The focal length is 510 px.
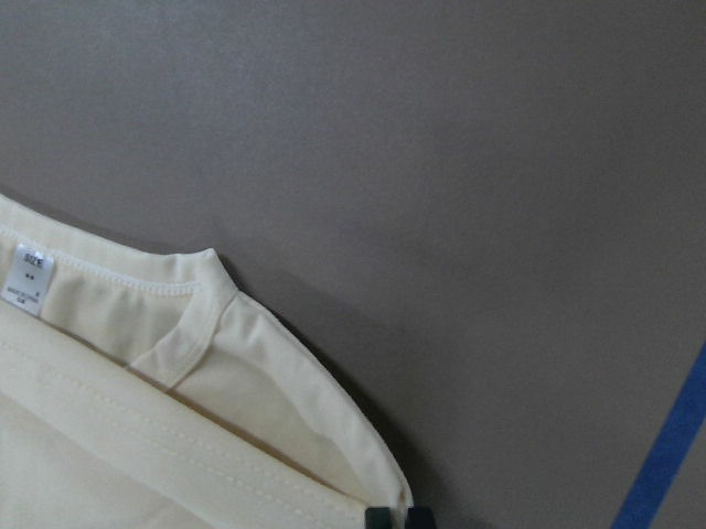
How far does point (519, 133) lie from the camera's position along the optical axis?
175 millimetres

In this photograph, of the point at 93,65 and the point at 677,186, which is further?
the point at 93,65

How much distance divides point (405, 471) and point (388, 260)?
77mm

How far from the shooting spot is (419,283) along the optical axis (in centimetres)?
18.3

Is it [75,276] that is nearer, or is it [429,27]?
[429,27]

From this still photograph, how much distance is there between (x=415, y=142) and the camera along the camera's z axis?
18.3cm

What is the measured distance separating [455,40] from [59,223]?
0.572ft

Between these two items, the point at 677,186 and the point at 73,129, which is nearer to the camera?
the point at 677,186

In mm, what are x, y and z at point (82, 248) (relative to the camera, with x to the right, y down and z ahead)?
(-113, -6, 211)

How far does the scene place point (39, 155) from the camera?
0.713 feet

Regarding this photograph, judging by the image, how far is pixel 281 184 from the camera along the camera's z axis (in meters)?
0.194

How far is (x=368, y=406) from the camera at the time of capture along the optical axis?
187mm

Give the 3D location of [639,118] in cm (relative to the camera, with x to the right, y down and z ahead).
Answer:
(9.3, -4.7, 16.7)

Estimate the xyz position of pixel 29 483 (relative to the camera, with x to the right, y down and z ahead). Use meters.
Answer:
(-0.140, 0.095, 0.218)

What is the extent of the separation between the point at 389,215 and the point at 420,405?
0.069 meters

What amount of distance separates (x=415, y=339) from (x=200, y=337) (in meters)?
0.082

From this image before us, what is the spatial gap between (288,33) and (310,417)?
5.58 inches

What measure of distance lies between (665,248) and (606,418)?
59mm

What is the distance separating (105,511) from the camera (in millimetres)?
207

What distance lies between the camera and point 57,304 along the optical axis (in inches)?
8.39

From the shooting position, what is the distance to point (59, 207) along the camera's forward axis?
8.48 inches
